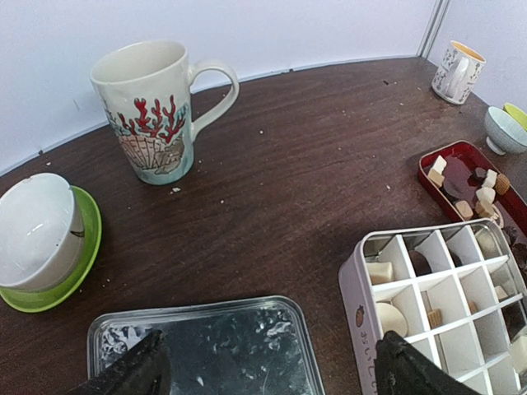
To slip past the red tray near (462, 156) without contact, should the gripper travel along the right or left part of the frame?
left
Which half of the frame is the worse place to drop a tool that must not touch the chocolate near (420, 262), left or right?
right
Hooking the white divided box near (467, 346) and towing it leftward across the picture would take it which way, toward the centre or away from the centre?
toward the centre
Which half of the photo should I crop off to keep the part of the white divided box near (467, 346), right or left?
left
